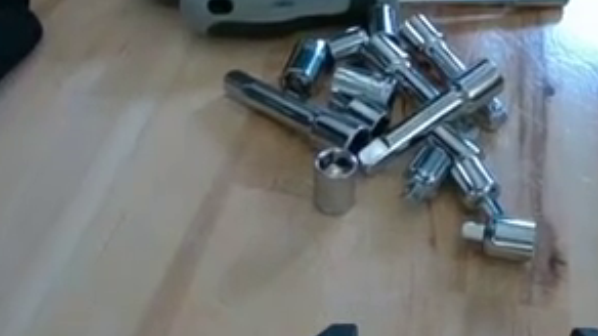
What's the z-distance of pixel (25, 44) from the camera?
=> 31.8 centimeters.
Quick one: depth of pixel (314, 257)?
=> 23.8 centimeters.
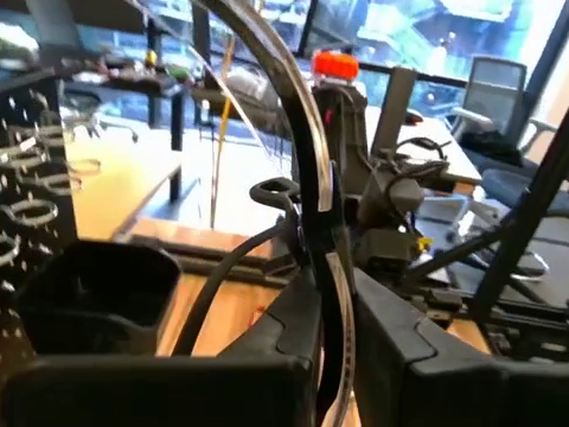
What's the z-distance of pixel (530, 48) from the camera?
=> 307.4 centimeters.
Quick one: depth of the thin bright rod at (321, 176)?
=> 8.7 centimeters.
